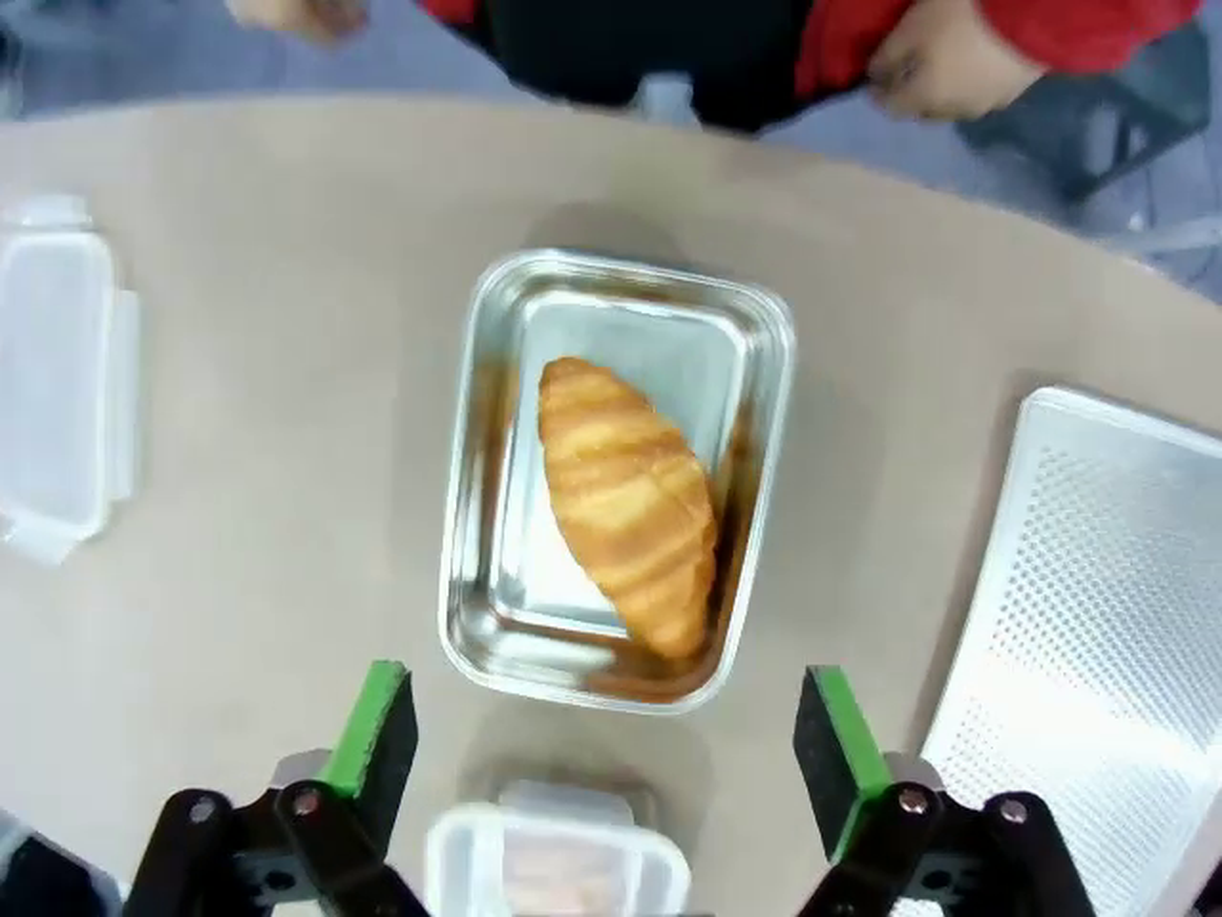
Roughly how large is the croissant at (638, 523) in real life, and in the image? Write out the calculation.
Real span ≈ 13.9 cm
Edges: (585, 362), (683, 656)
Apparent span = √((683 - 585)² + (656 - 362)²) = 310 px
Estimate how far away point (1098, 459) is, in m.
0.311
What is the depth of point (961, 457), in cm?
31.6
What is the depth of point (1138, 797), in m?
0.353
